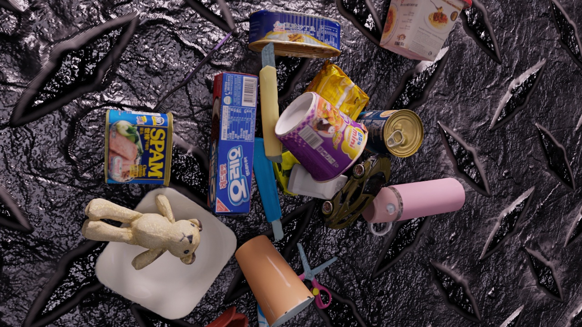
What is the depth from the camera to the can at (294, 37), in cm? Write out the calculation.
Edge pixels: (249, 30), (340, 37)
Actual span across the view ~ 14.0 cm
Apparent span = sqrt((340 - 249)**2 + (37 - 30)**2) = 91 px
Focal length ~ 420 px
Distance from the camera = focal length * actual span / apparent span = 420 * 14.0 / 91 = 64.6 cm
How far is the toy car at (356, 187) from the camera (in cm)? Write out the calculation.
Edge pixels: (385, 156), (327, 226)
Actual span across the view ~ 15.2 cm
Apparent span = sqrt((385 - 327)**2 + (226 - 156)**2) = 91 px
Distance from the camera = focal length * actual span / apparent span = 420 * 15.2 / 91 = 70.2 cm
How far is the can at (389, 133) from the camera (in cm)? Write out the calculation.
Edge pixels: (355, 120), (421, 120)
Actual span across the view ~ 11.0 cm
Apparent span = 421 - 355 = 66 px
Distance from the camera = focal length * actual span / apparent span = 420 * 11.0 / 66 = 70.0 cm
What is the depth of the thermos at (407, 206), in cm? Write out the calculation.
Edge pixels: (363, 218), (461, 184)
Actual span across the view ~ 19.2 cm
Apparent span = sqrt((461 - 363)**2 + (218 - 184)**2) = 104 px
Distance from the camera = focal length * actual span / apparent span = 420 * 19.2 / 104 = 77.5 cm
